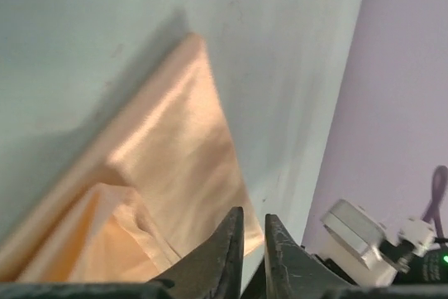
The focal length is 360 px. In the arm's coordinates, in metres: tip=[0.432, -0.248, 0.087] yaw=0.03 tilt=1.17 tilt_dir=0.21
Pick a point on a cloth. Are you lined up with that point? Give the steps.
Cloth: pixel (145, 195)
Where the gripper would land if it went straight down: (114, 174)
Error right in the image ≈ 0.015 m
Error up in the image ≈ -0.028 m
Image right, in the arm's axes = (cos(yaw), sin(yaw)) = (cos(0.03), sin(0.03)) = (1.000, 0.030)
Image up, in the arm's axes = (-sin(yaw), cos(yaw)) = (-0.030, 1.000)
Move = error right × image right + error up × image up = 0.015 × (1.000, 0.030) + (-0.028) × (-0.030, 1.000) = (0.016, -0.028) m
Goal = tip + move = (0.432, -0.248) + (0.016, -0.028) = (0.448, -0.276) m
Length of the move = √(0.016² + (-0.028)²) = 0.032 m
Lined up (within 0.02 m)? 0.032 ≥ 0.02, so no
